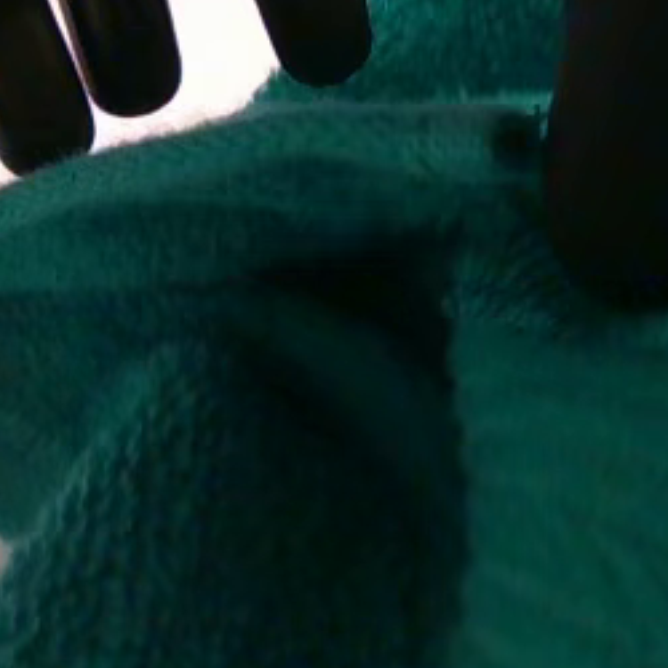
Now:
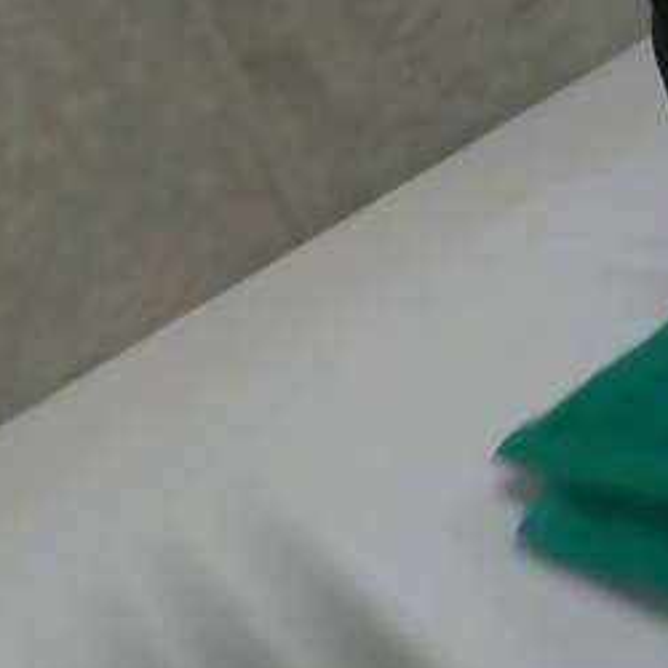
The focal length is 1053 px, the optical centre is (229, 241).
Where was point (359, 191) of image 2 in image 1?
out of view
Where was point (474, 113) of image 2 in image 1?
out of view
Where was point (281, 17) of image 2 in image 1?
out of view
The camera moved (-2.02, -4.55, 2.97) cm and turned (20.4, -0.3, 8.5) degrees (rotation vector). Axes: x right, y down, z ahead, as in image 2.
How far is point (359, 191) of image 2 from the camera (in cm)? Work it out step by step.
Same point in image 1: out of view, so can't triangulate
Depth: about 68.6 cm
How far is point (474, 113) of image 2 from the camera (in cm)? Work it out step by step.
Same point in image 1: out of view, so can't triangulate
Depth: about 70.7 cm
